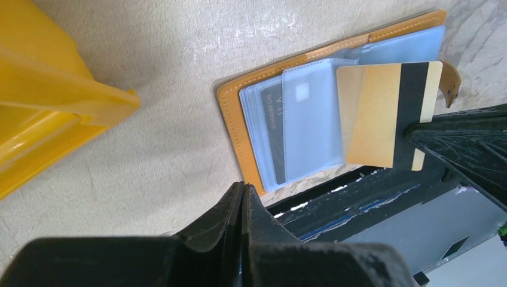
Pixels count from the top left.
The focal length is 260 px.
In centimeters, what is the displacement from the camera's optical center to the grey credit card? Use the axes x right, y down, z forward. (0.9, -3.2, 15.6)
